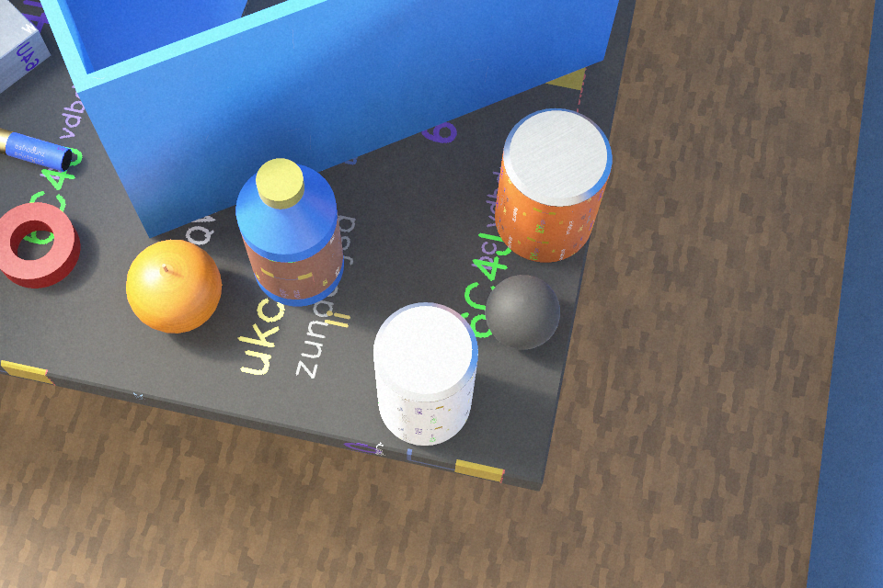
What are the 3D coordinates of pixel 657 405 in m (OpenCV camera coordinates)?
(0.266, 0.138, 1.600)

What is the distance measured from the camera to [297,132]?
3.019ft

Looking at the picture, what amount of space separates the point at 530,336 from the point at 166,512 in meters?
0.783

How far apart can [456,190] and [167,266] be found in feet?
0.749

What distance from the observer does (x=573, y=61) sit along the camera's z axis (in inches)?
39.66

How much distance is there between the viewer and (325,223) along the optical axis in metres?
0.859

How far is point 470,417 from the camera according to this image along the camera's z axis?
0.925 m

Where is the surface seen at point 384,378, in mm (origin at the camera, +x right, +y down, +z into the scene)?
(-36, 53, 809)

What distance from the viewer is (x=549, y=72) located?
1.007 m

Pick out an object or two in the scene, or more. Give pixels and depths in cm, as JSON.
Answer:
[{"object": "ball", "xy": [522, 311], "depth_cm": 89.8}]

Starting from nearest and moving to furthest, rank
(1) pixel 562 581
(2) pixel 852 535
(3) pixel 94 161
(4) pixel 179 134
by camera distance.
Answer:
1. (4) pixel 179 134
2. (3) pixel 94 161
3. (2) pixel 852 535
4. (1) pixel 562 581

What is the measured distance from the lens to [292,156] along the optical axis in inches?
37.38

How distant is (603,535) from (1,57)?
35.47 inches

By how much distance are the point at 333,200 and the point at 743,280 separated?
916mm

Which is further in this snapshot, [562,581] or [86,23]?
[562,581]

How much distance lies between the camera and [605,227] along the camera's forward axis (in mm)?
1682

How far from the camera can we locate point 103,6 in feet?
3.393

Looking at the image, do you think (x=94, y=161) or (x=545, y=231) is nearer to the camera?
(x=545, y=231)
